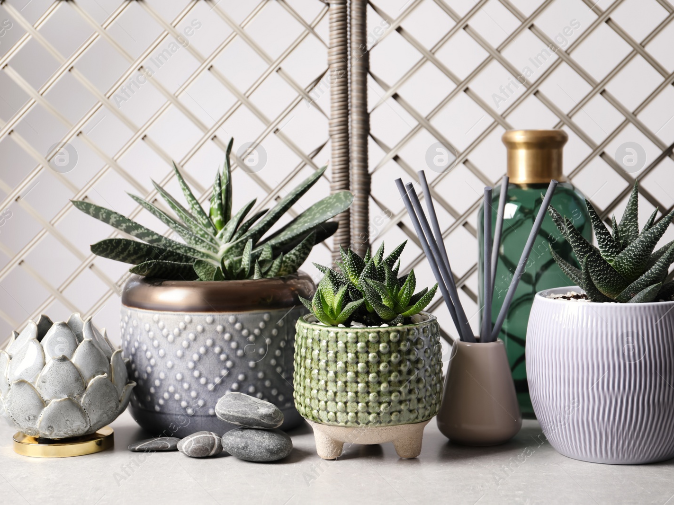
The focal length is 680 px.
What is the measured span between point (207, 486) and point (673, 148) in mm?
604

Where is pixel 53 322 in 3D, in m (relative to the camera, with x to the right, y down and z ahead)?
(-0.27, 0.07, 0.64)

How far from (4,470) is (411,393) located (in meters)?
0.35

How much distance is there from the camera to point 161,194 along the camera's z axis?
713 mm

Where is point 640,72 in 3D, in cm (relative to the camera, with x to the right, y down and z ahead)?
(45, -27, 100)

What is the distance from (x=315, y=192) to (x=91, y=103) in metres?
0.48

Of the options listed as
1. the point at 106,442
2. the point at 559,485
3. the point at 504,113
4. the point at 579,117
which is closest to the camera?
the point at 559,485

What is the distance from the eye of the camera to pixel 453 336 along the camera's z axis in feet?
2.85

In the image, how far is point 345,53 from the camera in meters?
0.75

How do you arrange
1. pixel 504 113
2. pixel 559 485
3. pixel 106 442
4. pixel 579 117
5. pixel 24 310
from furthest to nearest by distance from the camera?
pixel 24 310, pixel 579 117, pixel 504 113, pixel 106 442, pixel 559 485

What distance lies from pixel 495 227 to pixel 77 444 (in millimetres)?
442

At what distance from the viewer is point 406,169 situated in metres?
0.77

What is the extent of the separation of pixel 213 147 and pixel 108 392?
0.59 m

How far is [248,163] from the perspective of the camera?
0.81 m

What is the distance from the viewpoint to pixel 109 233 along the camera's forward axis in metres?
1.23

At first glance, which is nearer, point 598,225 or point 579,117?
point 598,225

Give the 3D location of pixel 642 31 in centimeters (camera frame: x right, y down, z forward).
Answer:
(47, -34, 103)

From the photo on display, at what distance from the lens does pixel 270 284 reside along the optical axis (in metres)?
0.62

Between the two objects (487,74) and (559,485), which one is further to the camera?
(487,74)

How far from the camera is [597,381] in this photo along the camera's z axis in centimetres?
53

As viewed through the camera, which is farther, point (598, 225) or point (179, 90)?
point (179, 90)

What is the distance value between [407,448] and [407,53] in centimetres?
63

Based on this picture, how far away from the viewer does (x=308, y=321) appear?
58 cm
